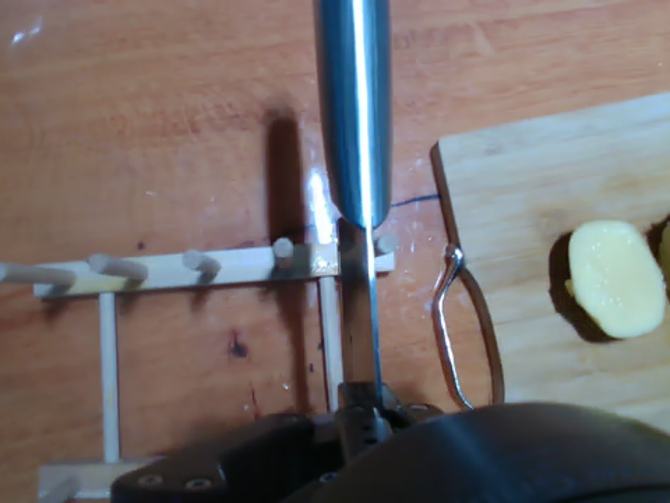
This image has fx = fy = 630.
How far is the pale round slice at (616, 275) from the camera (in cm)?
34.0
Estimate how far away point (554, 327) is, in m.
0.36
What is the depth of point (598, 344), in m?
0.36
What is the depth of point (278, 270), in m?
0.36
